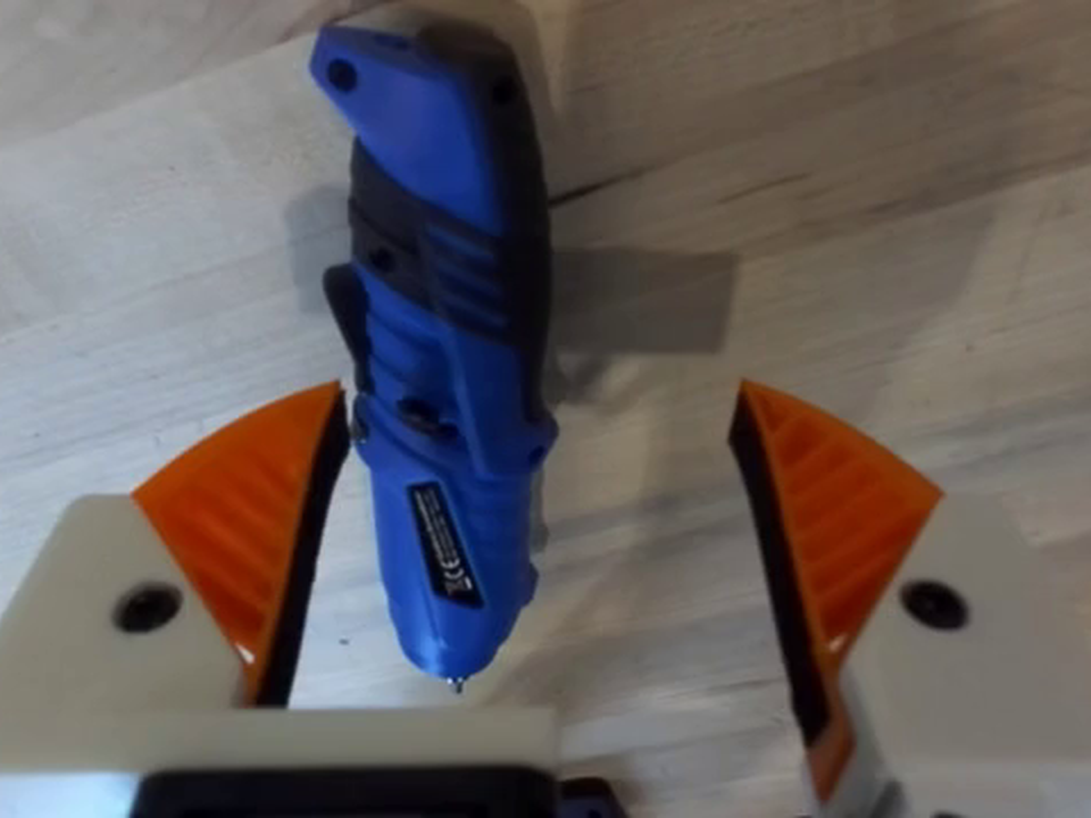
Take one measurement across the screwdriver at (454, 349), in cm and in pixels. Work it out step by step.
Physical size: about 5.1 cm
Edges: (353, 356), (546, 343)
Apparent size = sqrt((546 - 353)^2 + (356 - 343)^2) = 193 px
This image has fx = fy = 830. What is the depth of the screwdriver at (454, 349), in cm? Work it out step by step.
Depth = focal length * physical size / apparent size = 830 * 5.1 / 193 = 21.9 cm
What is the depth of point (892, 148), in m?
0.22
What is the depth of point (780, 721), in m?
0.36
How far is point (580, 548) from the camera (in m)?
0.30
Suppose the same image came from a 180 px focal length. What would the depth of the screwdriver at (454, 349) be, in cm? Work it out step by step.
Depth = focal length * physical size / apparent size = 180 * 5.1 / 193 = 4.8 cm
